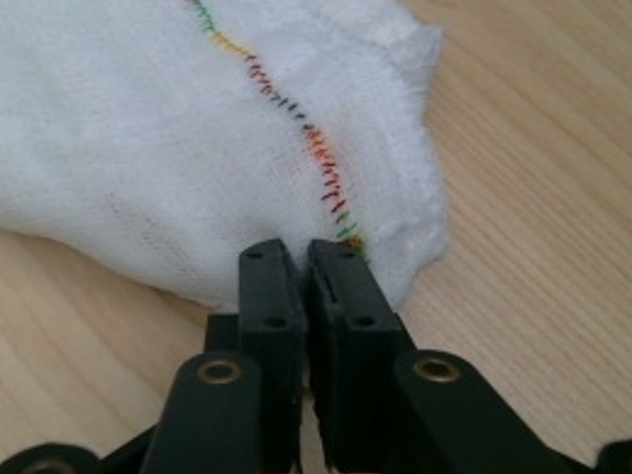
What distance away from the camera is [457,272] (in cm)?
13.6

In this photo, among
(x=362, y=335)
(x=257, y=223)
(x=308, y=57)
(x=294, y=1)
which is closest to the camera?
(x=362, y=335)

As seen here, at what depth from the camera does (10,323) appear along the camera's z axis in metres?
0.10

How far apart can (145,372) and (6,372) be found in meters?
0.03

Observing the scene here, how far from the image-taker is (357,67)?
117 millimetres

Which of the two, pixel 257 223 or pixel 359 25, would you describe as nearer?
pixel 257 223

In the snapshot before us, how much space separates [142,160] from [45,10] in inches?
2.15

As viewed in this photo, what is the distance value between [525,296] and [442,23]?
8.6cm

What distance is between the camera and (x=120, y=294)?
11.0 centimetres

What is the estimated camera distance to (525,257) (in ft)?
0.47

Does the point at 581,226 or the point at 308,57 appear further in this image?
the point at 581,226

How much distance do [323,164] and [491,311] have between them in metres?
0.06

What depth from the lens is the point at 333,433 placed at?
76 millimetres

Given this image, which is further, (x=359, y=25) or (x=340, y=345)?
(x=359, y=25)

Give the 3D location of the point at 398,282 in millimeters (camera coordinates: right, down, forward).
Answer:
(16, 9, 106)

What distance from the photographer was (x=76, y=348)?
0.11 m

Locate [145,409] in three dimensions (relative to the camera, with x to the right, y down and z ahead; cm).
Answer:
(-3.5, 3.6, 10.5)

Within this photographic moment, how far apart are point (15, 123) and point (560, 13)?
6.61 inches

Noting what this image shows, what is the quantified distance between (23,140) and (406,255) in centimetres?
7.8

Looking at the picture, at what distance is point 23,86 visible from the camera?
106 mm

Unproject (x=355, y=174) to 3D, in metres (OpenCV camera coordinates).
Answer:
(0.007, -0.012, 0.104)

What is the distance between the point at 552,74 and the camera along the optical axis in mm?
171

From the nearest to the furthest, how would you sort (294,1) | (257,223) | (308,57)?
1. (257,223)
2. (308,57)
3. (294,1)
